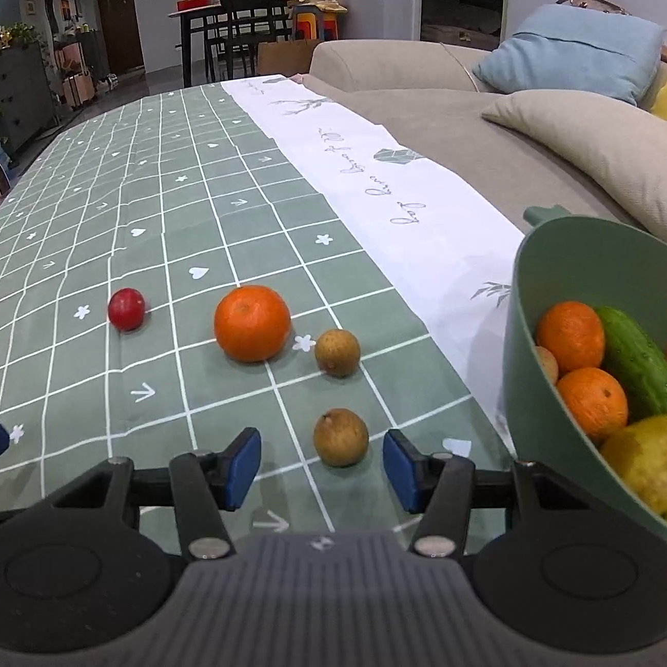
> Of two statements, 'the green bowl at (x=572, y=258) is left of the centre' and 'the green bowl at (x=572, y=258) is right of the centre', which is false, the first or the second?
the first
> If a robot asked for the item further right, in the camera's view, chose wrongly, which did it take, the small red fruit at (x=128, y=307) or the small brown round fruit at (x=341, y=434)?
the small red fruit
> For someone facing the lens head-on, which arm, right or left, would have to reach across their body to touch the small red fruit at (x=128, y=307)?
left
